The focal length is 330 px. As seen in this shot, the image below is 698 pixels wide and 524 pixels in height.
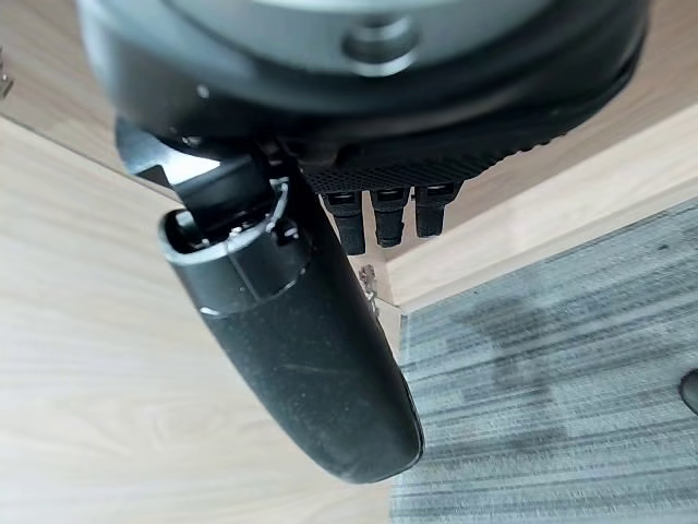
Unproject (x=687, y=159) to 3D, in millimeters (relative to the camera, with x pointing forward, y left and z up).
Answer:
(466, -489, 162)

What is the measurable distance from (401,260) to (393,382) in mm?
645

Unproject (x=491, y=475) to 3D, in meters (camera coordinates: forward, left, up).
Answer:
(0.566, -0.247, -0.347)

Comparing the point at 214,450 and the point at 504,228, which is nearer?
the point at 214,450

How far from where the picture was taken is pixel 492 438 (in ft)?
1.909

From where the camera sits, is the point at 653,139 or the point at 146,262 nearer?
the point at 146,262

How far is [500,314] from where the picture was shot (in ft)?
2.076

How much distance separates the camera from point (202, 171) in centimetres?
6.0

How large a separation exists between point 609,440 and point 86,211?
72.6 centimetres

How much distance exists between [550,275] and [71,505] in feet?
2.316

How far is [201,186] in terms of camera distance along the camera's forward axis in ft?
0.201

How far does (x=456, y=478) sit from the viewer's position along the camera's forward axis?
0.598 meters

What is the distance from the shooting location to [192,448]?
14.08 inches

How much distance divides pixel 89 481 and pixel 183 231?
356 mm

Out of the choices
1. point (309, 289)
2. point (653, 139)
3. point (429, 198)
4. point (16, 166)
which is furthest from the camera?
point (653, 139)

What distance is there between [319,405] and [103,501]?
0.352 meters

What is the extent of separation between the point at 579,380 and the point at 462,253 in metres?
0.280

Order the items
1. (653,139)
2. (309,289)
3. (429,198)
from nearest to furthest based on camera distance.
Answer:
(309,289) → (429,198) → (653,139)

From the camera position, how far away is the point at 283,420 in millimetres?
80

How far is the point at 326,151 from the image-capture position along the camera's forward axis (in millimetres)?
65

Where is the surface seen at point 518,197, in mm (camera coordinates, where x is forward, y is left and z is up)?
(595, -309, 137)

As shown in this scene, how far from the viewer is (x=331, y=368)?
74 mm

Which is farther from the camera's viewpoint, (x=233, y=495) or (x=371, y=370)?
(x=233, y=495)
